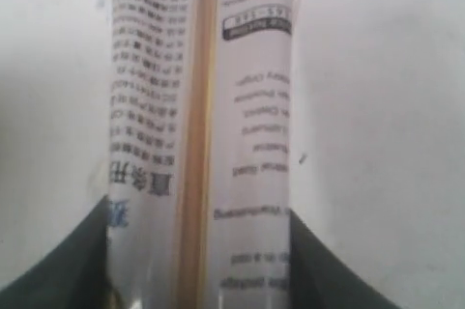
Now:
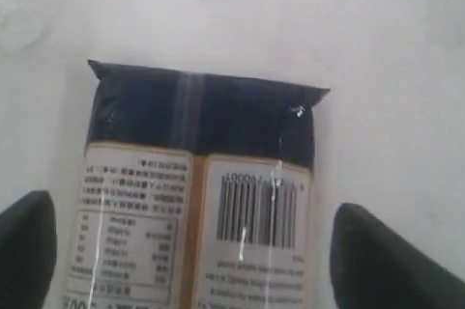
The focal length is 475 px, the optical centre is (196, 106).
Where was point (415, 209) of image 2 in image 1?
out of view
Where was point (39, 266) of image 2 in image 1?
on the gripper
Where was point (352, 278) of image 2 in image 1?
on the gripper
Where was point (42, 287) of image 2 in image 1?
on the gripper
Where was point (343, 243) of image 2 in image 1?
on the gripper
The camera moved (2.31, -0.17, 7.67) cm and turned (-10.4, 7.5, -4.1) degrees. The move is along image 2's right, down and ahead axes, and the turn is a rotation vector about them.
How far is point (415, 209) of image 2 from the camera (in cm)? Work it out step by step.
Match in image 1: out of view, so can't triangulate
Depth by eye ≈ 20.2 cm
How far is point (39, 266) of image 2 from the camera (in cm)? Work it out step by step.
Match in image 1: it moves with the camera, so can't triangulate
Depth by eye ≈ 9.7 cm
